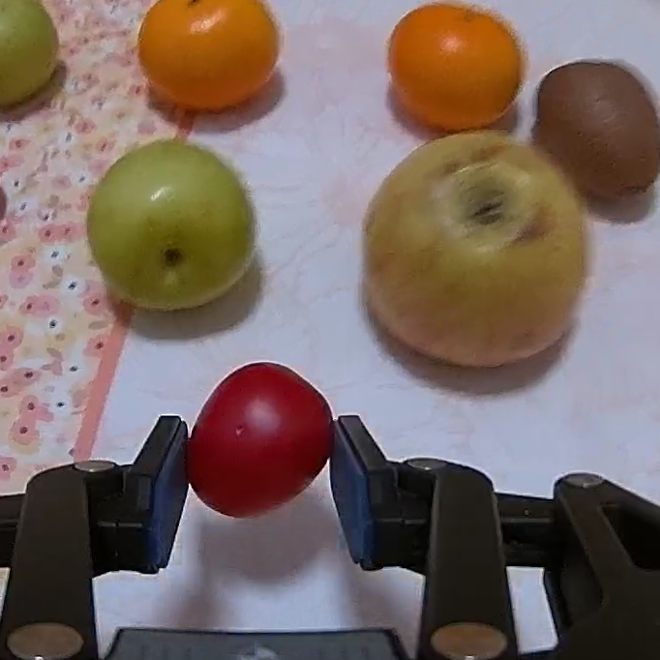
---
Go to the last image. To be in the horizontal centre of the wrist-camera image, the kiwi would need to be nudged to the left.
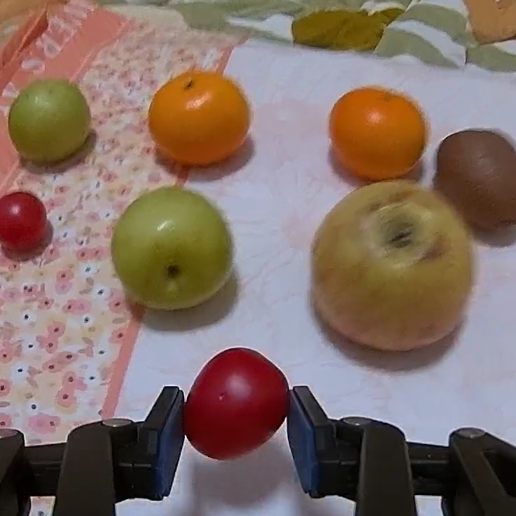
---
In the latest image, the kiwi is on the right.
